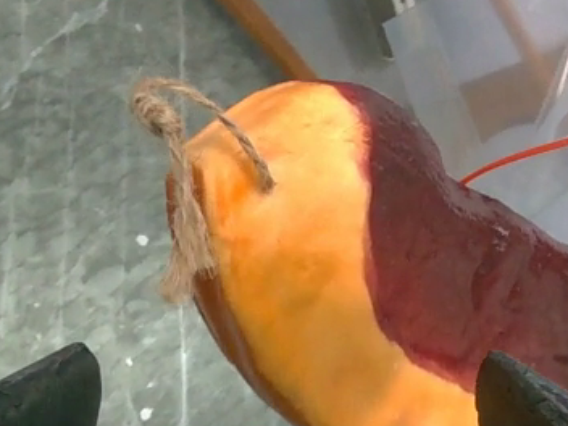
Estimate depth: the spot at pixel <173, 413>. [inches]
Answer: The camera is 14.8 in from the spot at pixel <173, 413>.
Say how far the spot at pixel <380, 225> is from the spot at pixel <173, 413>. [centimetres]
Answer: My estimate is 26.6 cm.
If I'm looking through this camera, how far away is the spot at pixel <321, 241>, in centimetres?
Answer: The spot at pixel <321, 241> sits about 14.0 cm away.
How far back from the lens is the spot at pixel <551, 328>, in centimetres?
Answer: Estimated at 17.9 cm.
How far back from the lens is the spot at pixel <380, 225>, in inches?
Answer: I'd say 5.8 in.
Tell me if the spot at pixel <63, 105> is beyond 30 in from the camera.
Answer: No
